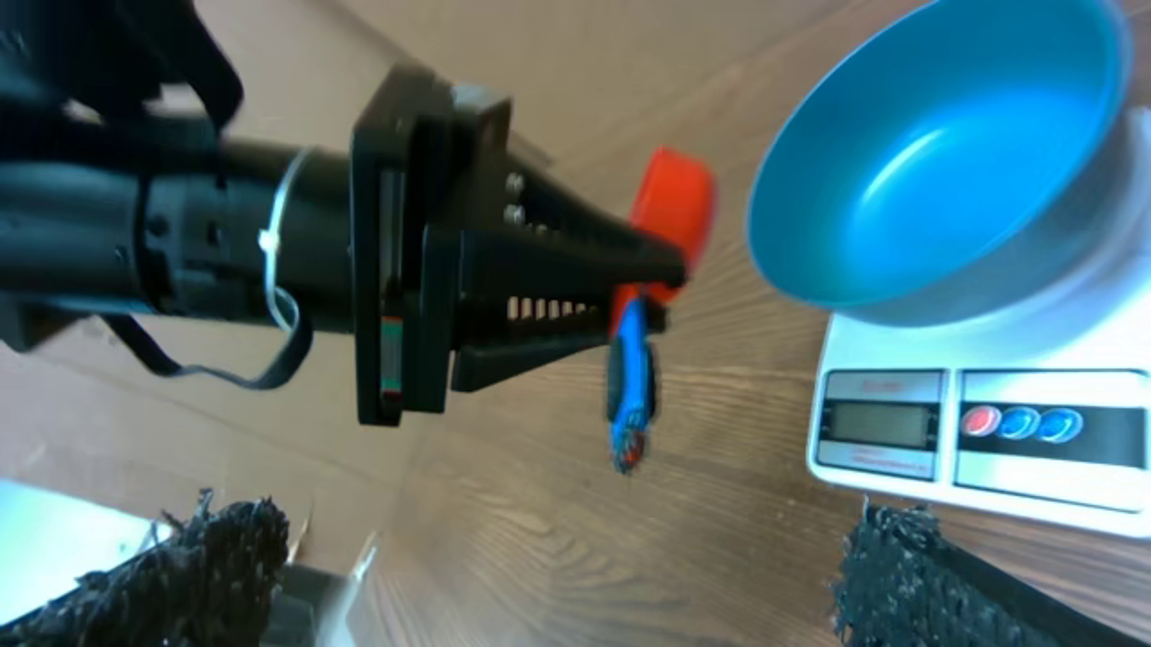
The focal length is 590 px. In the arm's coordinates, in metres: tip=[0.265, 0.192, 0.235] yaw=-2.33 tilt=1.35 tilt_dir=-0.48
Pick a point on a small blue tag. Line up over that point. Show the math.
Small blue tag: pixel (628, 396)
Where the gripper would land: below the image
Error right in the image ≈ -0.011 m
Error up in the image ≈ 0.048 m
Image right, in the arm's axes = (cos(yaw), sin(yaw)) = (cos(-2.33), sin(-2.33)) = (-0.688, -0.725)
Image up, in the arm's axes = (-sin(yaw), cos(yaw)) = (0.725, -0.688)
Move = error right × image right + error up × image up = -0.011 × (-0.688, -0.725) + 0.048 × (0.725, -0.688) = (0.042, -0.025) m
Target = tip + move = (0.265, 0.192) + (0.042, -0.025) = (0.307, 0.167) m
Length of the move = √(0.042² + (-0.025)²) = 0.049 m
Lined up before the move (within 0.02 m)? 0.049 ≥ 0.02, so no
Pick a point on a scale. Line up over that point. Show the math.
Scale: pixel (973, 423)
Where the gripper would land: below the image
Error right in the image ≈ 0.016 m
Error up in the image ≈ 0.114 m
Image right, in the arm's axes = (cos(yaw), sin(yaw)) = (cos(-2.33), sin(-2.33)) = (-0.688, -0.725)
Image up, in the arm's axes = (-sin(yaw), cos(yaw)) = (0.725, -0.688)
Move = error right × image right + error up × image up = 0.016 × (-0.688, -0.725) + 0.114 × (0.725, -0.688) = (0.072, -0.090) m
Target = tip + move = (0.265, 0.192) + (0.072, -0.090) = (0.337, 0.102) m
Length of the move = √(0.072² + (-0.090)²) = 0.115 m
Lined up before the move (within 0.02 m)? 0.115 ≥ 0.02, so no
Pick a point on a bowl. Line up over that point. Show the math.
Bowl: pixel (945, 146)
Where the gripper would land: below the image
Error right in the image ≈ 0.078 m
Error up in the image ≈ 0.252 m
Image right, in the arm's axes = (cos(yaw), sin(yaw)) = (cos(-2.33), sin(-2.33)) = (-0.688, -0.725)
Image up, in the arm's axes = (-sin(yaw), cos(yaw)) = (0.725, -0.688)
Move = error right × image right + error up × image up = 0.078 × (-0.688, -0.725) + 0.252 × (0.725, -0.688) = (0.129, -0.230) m
Target = tip + move = (0.265, 0.192) + (0.129, -0.230) = (0.394, -0.038) m
Length of the move = √(0.129² + (-0.230)²) = 0.264 m
Lined up before the move (within 0.02 m)? 0.264 ≥ 0.02, so no
